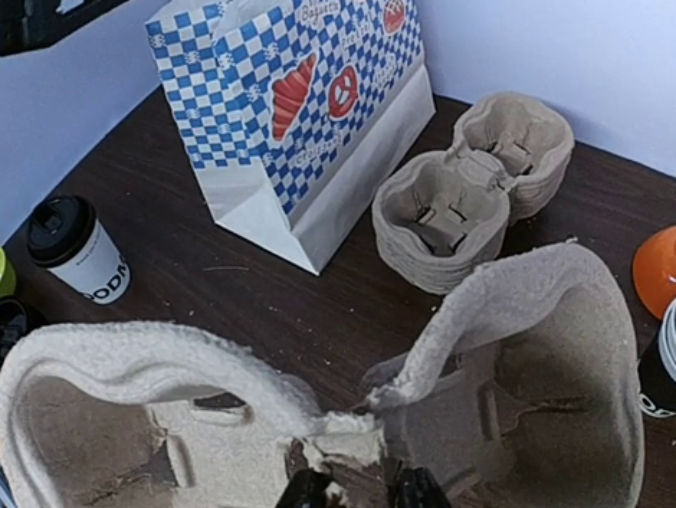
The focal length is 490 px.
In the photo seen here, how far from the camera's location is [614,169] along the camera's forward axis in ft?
1.700

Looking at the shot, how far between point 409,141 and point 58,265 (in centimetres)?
42.4

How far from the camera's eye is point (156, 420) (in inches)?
5.40

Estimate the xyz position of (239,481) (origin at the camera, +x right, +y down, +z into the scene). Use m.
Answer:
(-0.030, 0.068, 0.135)

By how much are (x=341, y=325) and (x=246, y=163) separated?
18.6cm

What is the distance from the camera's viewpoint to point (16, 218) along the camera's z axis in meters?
0.685

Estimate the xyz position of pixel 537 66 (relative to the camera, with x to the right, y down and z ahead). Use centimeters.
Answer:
(23.6, -22.1, 51.7)

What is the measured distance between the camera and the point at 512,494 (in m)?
0.134

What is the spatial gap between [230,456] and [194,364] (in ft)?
0.200

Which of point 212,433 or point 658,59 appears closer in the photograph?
point 212,433

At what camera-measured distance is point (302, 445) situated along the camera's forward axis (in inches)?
3.45

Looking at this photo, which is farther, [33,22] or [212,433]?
[33,22]

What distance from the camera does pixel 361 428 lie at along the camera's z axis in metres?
0.080

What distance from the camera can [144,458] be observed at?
138mm

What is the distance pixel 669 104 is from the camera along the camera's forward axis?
441mm

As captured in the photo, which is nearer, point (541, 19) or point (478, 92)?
point (541, 19)

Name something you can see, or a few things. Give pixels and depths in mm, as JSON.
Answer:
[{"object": "brown two-hole pulp carrier tray", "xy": [521, 376], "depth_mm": 140}, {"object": "orange bowl", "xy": [672, 269], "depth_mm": 390}]

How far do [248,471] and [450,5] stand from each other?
55.4 cm
